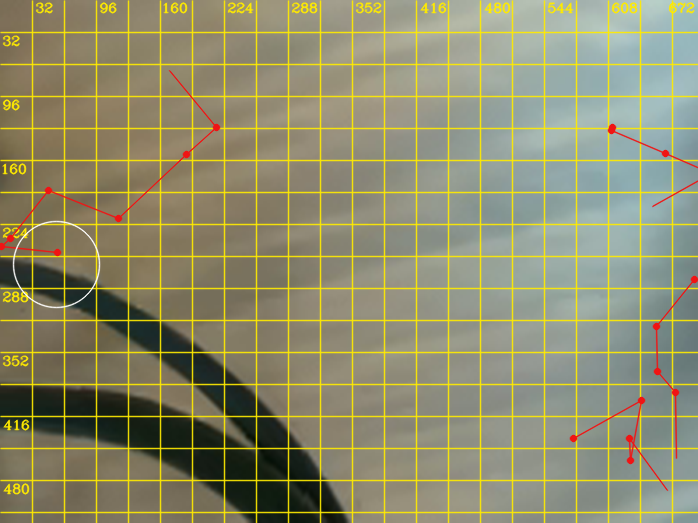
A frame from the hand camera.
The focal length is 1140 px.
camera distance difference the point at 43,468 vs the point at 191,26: 49mm
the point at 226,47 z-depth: 297mm
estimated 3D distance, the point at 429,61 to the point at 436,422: 94mm
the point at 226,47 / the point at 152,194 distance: 46mm
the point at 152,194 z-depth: 314mm
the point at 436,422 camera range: 299mm
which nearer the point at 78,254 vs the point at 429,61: the point at 429,61
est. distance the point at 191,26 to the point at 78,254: 74mm
